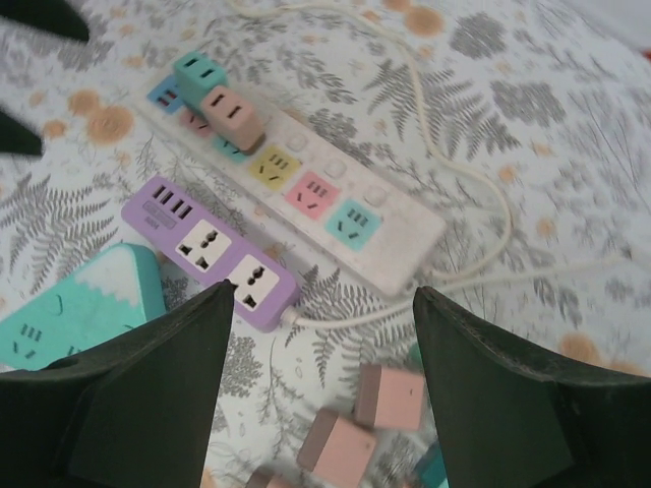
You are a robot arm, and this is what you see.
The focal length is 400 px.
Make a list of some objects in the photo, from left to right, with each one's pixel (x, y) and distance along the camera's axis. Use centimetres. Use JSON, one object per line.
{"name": "purple domino block holder", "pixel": [161, 210], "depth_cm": 32.8}
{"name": "teal cube", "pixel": [195, 74], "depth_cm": 31.4}
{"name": "pink wooden cube", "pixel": [231, 116], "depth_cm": 30.4}
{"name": "pink wooden cube", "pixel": [336, 449], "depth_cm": 27.1}
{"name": "pink wooden cube", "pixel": [388, 398], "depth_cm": 28.1}

